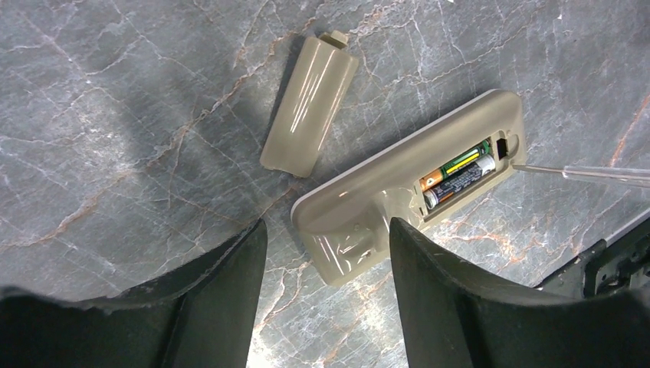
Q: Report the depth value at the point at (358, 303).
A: around 19.2 centimetres
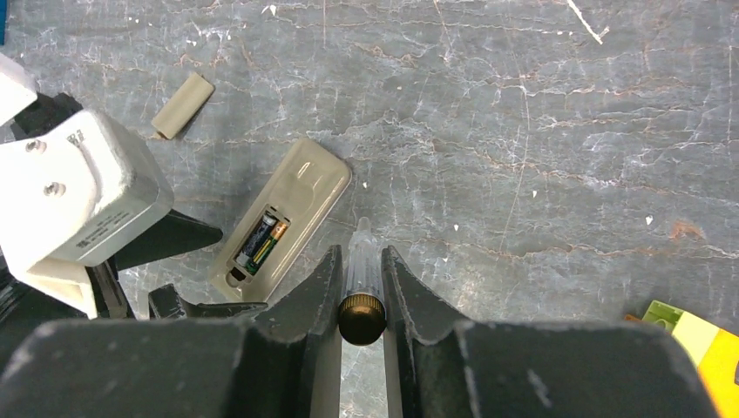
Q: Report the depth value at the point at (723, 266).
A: around 23.5 centimetres
